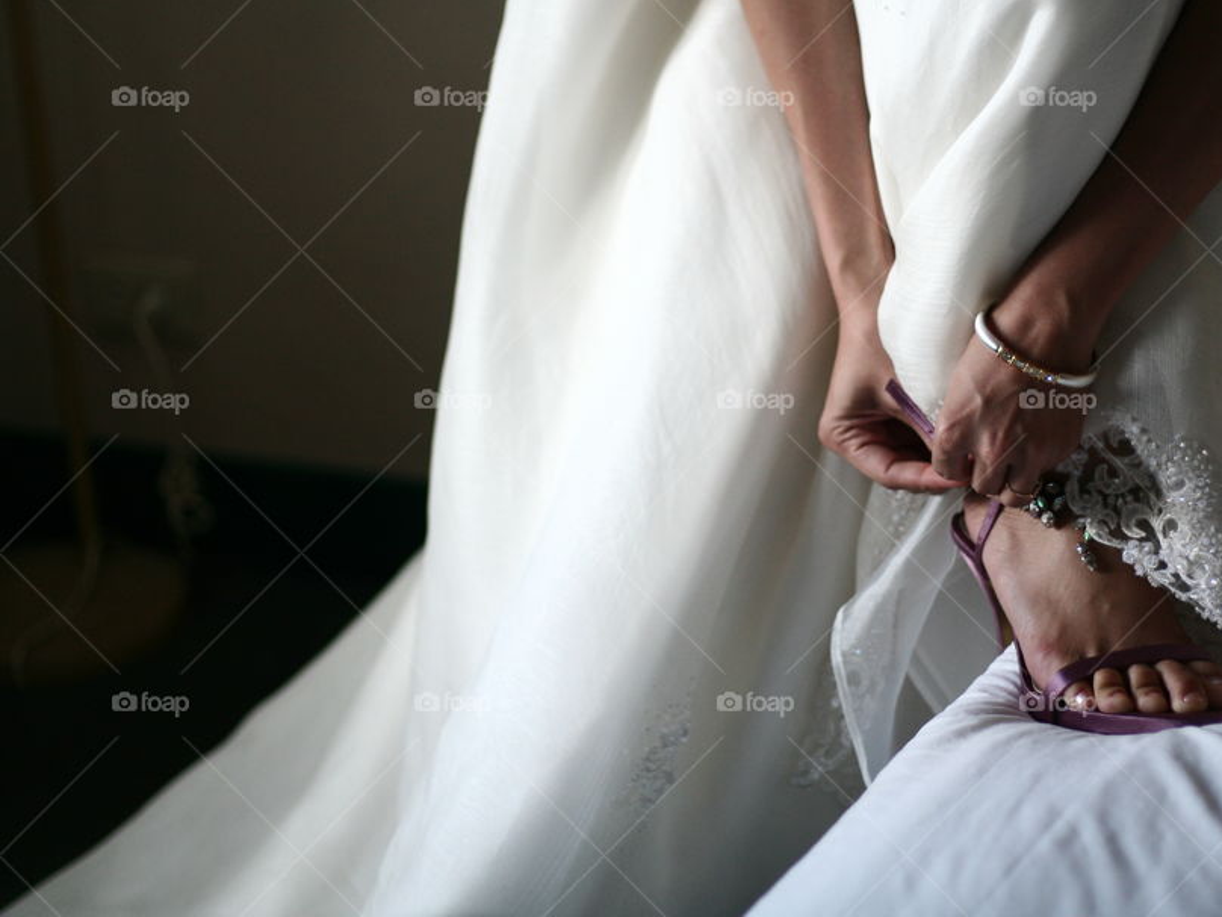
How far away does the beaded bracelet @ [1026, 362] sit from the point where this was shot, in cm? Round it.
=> 98 cm.
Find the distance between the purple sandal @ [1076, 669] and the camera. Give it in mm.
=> 999 mm.
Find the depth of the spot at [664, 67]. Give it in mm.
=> 1145 mm.
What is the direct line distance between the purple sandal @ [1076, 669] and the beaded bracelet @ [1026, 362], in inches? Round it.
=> 6 in.
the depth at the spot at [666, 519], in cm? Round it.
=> 106 cm.
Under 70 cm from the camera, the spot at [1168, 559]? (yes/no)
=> No.
